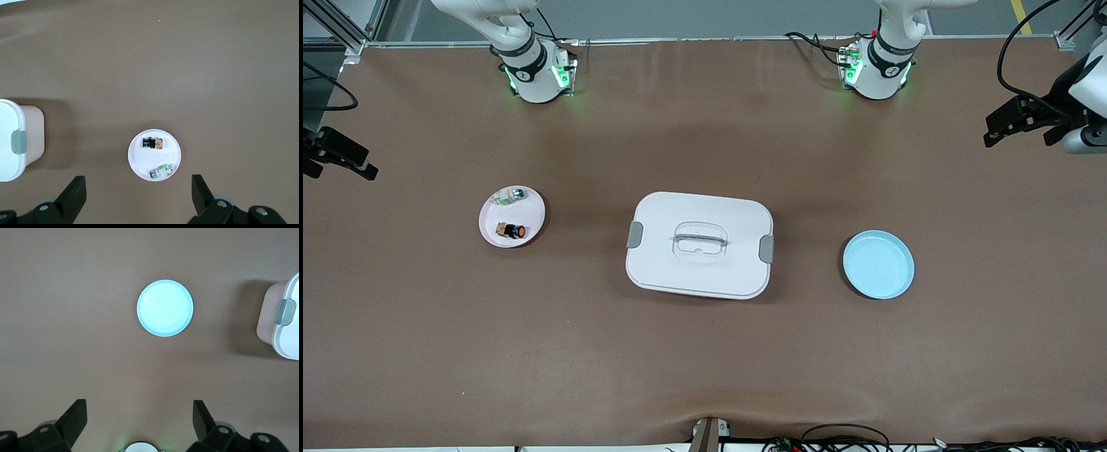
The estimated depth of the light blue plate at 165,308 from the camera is 612 mm.
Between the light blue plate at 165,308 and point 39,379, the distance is 542 mm.
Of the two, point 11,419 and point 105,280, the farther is point 11,419.
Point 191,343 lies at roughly 640 mm from the camera.
